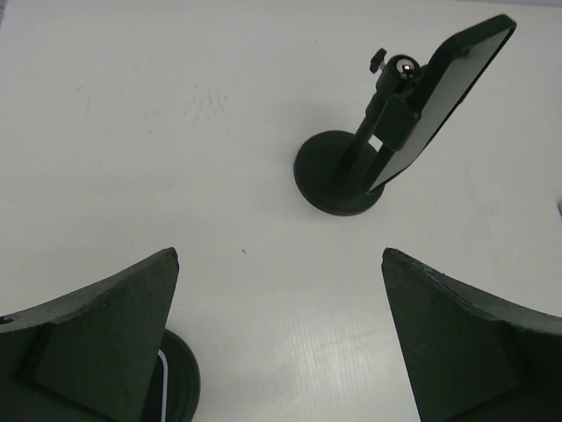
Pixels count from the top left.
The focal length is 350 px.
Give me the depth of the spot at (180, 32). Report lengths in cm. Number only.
47.2

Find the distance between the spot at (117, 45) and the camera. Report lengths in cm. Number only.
44.9

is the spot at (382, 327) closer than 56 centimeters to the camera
yes

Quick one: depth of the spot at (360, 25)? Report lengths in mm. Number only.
527

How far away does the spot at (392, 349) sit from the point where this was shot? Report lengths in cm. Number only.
34.8

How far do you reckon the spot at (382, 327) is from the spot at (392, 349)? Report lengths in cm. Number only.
2.3

